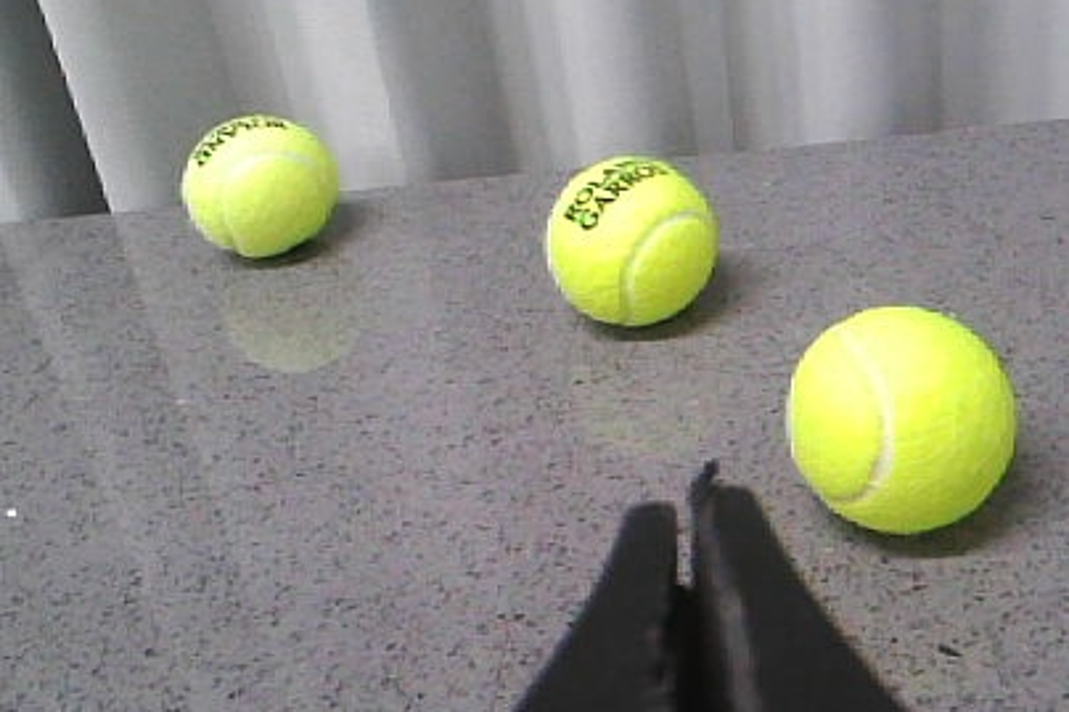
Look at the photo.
how wide would u say the tennis ball at (903, 419) is
Tell me briefly.
=> 6.4 cm
